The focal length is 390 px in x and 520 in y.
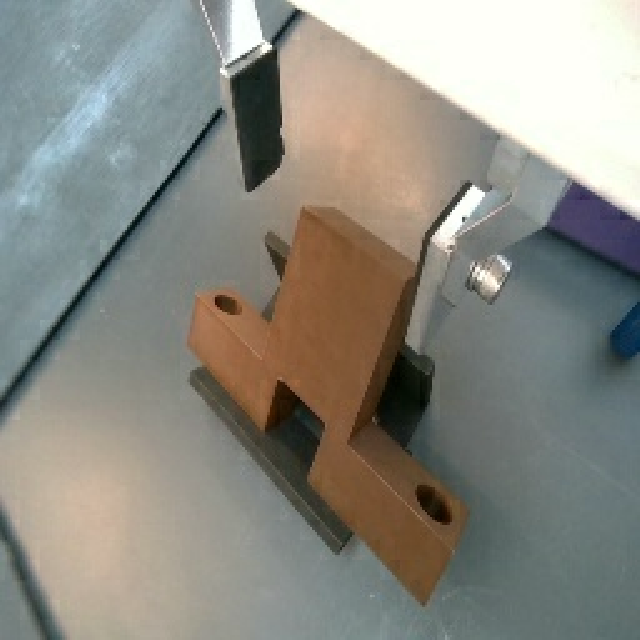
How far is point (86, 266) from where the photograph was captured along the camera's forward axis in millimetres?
326

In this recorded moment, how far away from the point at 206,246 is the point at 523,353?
0.24 meters

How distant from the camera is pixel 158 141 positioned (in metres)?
0.34

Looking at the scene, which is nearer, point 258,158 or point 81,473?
point 258,158

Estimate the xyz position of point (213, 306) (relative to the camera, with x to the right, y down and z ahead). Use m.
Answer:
(-0.062, -0.006, 0.244)

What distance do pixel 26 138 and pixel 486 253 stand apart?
35.6 centimetres

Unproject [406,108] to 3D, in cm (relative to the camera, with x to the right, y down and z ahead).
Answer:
(7.7, -13.1, 32.2)

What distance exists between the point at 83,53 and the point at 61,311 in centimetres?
16.1

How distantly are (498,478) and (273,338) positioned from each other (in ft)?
0.46

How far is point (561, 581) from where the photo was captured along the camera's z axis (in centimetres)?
19.9

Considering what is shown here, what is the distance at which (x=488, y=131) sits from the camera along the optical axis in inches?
11.71

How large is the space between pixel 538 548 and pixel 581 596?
0.075ft

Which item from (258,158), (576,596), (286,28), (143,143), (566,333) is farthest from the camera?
(286,28)

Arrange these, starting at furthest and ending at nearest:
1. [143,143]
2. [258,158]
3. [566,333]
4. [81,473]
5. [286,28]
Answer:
[286,28]
[143,143]
[81,473]
[566,333]
[258,158]

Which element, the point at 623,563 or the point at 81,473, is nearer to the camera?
the point at 623,563

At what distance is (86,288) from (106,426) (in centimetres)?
10.2

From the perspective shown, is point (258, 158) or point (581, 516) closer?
point (258, 158)

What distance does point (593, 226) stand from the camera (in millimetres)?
234

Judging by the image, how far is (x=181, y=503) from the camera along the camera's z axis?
0.26 meters

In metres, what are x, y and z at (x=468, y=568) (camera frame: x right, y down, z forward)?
(0.084, 0.101, 0.209)

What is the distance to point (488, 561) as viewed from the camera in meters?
0.21

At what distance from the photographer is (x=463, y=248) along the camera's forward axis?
10.0cm

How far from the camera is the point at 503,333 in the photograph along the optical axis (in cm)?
24.6
